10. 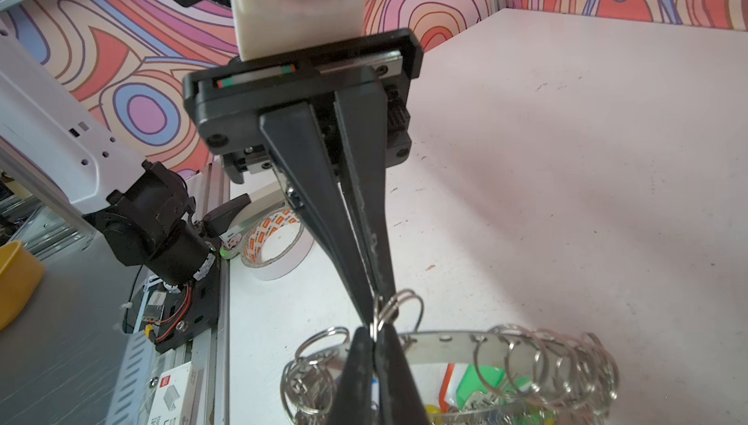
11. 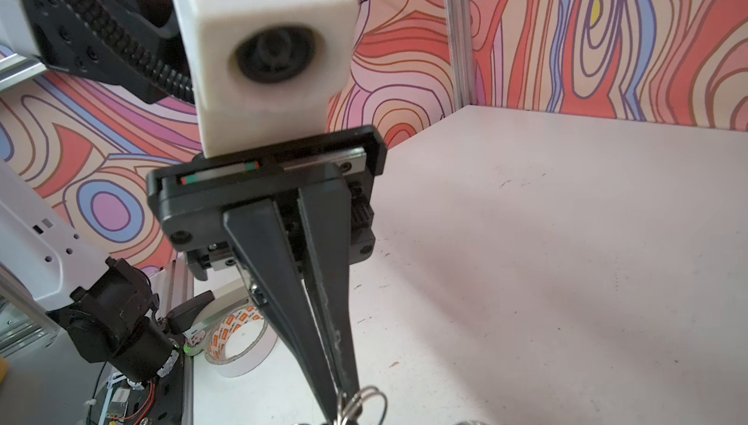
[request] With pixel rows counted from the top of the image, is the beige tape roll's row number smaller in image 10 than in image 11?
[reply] yes
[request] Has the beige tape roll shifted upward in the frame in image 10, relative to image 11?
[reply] yes
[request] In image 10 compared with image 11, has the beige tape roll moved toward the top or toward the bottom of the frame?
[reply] toward the top
